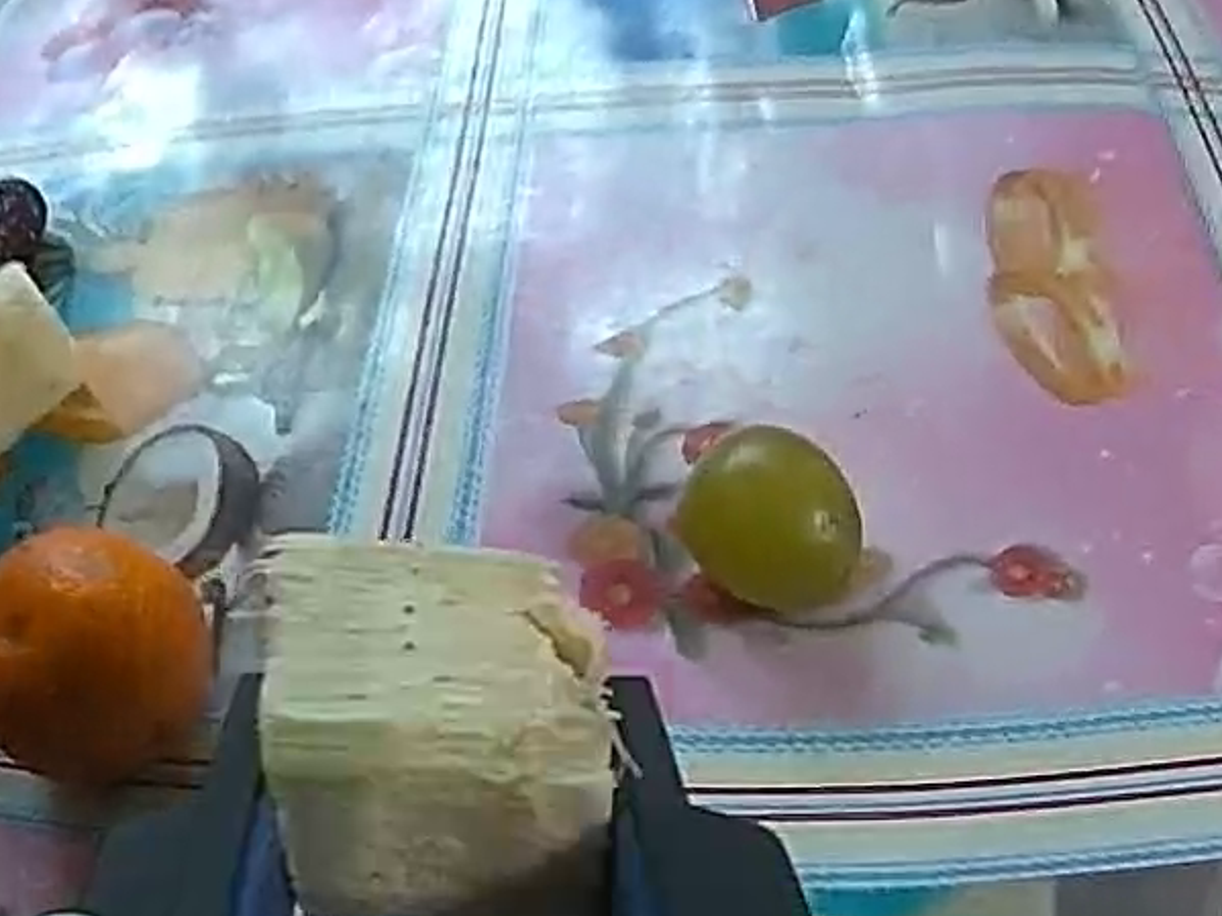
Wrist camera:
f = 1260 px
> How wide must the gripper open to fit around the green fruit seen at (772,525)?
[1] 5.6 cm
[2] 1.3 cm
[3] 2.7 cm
3
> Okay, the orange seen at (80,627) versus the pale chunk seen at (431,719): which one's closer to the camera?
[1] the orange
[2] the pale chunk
2
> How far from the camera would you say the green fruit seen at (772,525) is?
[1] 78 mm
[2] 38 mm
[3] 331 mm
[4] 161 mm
4
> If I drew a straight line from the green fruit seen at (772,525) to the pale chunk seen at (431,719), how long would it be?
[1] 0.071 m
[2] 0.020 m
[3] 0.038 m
1
